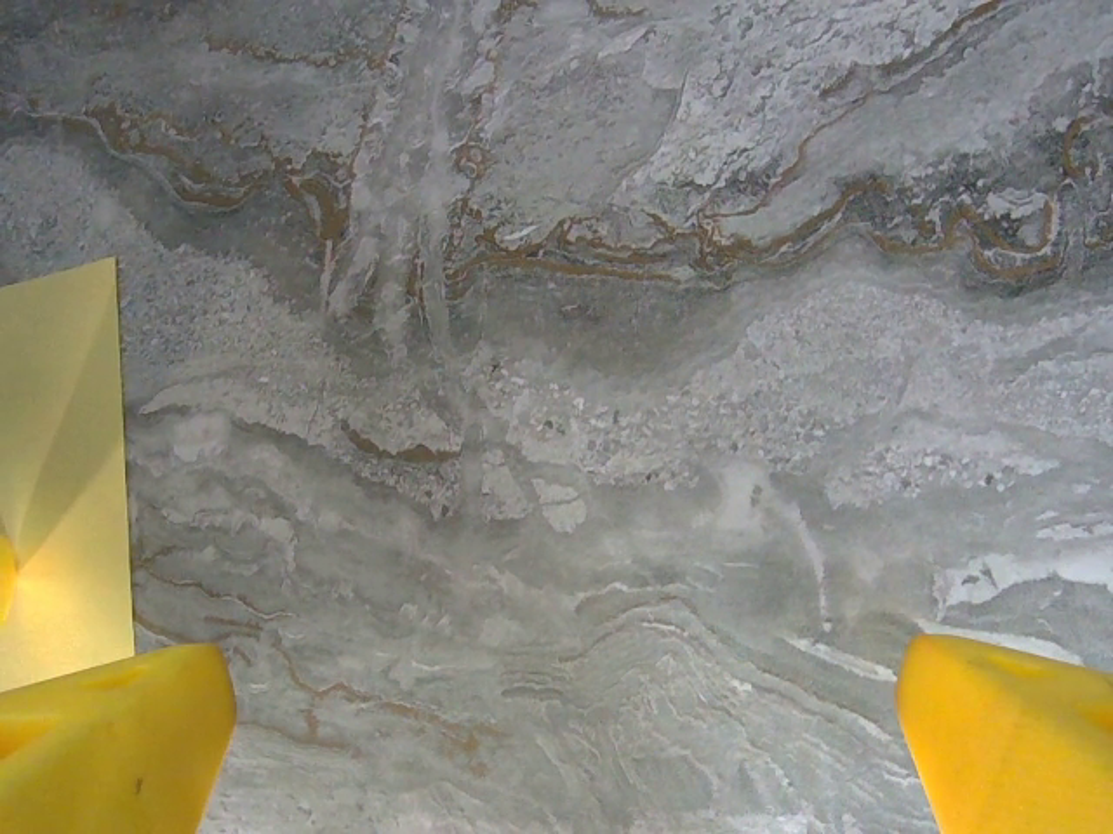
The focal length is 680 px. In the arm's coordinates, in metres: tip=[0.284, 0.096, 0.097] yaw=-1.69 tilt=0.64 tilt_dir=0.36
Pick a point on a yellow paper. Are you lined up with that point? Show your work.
Yellow paper: at (63, 490)
Going straight down, the gripper lands at: (671, 591)
Error right in the picture ≈ -0.212 m
Error up in the picture ≈ 0.029 m
Picture right, in the arm's axes = (cos(yaw), sin(yaw)) = (cos(-1.69), sin(-1.69)) = (-0.119, -0.993)
Picture up, in the arm's axes = (-sin(yaw), cos(yaw)) = (0.993, -0.119)
Move = error right × picture right + error up × picture up = -0.212 × (-0.119, -0.993) + 0.029 × (0.993, -0.119) = (0.054, 0.207) m
New position = tip + move = (0.284, 0.096) + (0.054, 0.207) = (0.338, 0.303) m
Distance to move = √(0.054² + 0.207²) = 0.214 m
Lined up (within 0.02 m)? 0.214 ≥ 0.02, so no
